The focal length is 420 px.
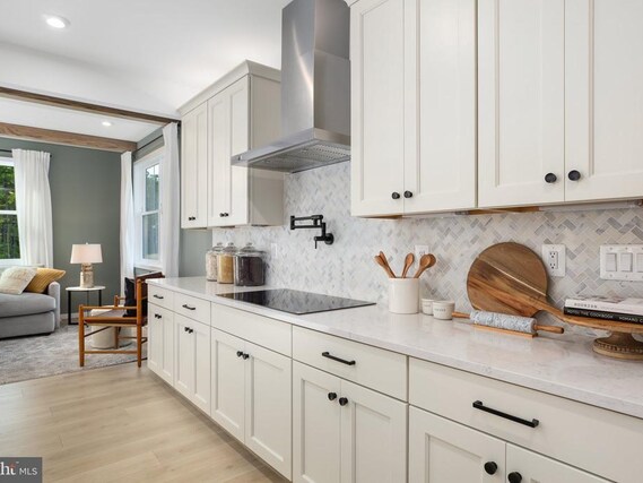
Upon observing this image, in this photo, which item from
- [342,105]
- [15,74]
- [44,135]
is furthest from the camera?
[44,135]

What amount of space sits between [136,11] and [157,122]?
75.7 inches

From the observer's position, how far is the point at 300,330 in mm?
1838

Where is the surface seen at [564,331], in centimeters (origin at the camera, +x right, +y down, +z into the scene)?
(89, 33, 152)

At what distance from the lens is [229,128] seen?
3100mm

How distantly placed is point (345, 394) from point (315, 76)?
65.1 inches

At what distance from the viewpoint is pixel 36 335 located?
201 inches

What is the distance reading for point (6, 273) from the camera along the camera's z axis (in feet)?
17.4

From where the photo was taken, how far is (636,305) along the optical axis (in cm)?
115

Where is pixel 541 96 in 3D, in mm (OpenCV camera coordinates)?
(696, -457, 1316)

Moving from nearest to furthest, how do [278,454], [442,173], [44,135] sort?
[442,173] → [278,454] → [44,135]

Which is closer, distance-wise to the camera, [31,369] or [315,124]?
[315,124]

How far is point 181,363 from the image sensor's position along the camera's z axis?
298cm

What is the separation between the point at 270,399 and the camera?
2.02 m

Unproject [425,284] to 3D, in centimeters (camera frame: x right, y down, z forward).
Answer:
(51, 21, 204)

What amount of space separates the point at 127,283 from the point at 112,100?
205 cm

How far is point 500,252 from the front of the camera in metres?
1.71

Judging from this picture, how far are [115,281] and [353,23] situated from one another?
6.16 metres

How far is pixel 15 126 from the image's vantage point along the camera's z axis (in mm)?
5291

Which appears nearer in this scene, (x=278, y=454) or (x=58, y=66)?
(x=278, y=454)

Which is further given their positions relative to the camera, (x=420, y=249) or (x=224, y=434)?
(x=224, y=434)

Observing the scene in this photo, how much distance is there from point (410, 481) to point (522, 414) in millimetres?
493

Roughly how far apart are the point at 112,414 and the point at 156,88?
2786 millimetres
